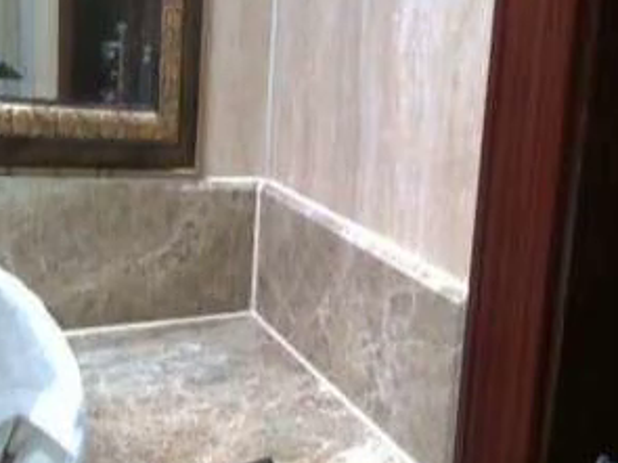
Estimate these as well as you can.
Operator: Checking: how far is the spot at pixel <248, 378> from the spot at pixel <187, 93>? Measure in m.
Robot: About 0.234m
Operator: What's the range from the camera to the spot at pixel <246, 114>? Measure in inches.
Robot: About 30.9in
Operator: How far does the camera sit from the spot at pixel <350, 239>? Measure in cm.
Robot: About 62.7cm
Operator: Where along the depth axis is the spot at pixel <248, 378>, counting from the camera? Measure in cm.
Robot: About 66.2cm
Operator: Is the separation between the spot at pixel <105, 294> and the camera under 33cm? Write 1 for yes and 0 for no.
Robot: 0
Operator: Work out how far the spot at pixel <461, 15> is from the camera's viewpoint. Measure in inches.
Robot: About 20.3in
